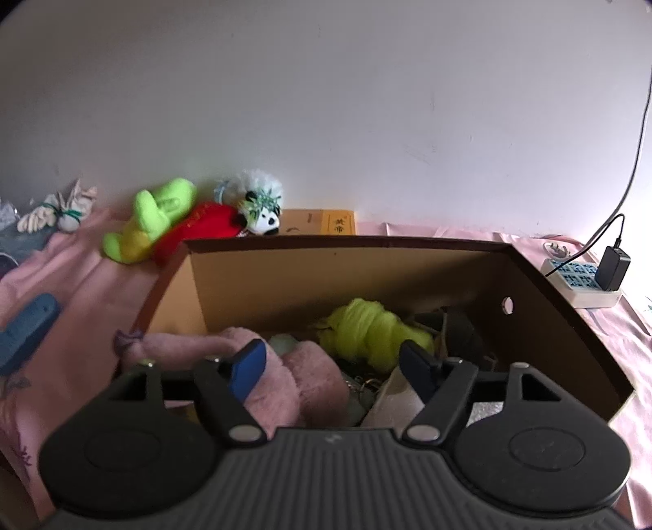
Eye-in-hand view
**How far into the scene is the spot at pixel [133, 341], counting from the camera?**
~12 centimeters.

**How far is the spot at pixel [403, 221] located from the spot at pixel [159, 322]?**
~45 centimeters.

**Guess how far the spot at pixel [443, 311] is from the lens.**
~27 centimeters.

